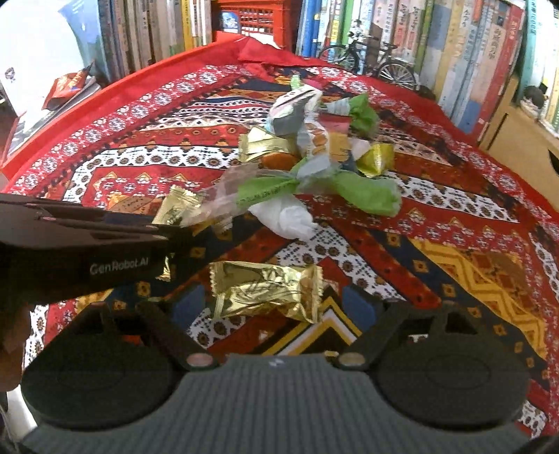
1. Let me know whether the point at (488, 126) is farther from the camera than 61cm. Answer yes or no.
no
2. Range to the point at (298, 93)? Use centimetres.
23.7cm
3. what is distance of the point at (173, 167) to the camera
Use centimetres.
24.8cm
4. How far from the camera would you say the point at (400, 45) is? Use centimetres.
29.9cm
5. Tell me how much more distant the point at (189, 18) is than the point at (286, 169). Use centimetres.
18.5cm
6. depth from camera for the point at (106, 378)
Use centimetres.
4.2cm
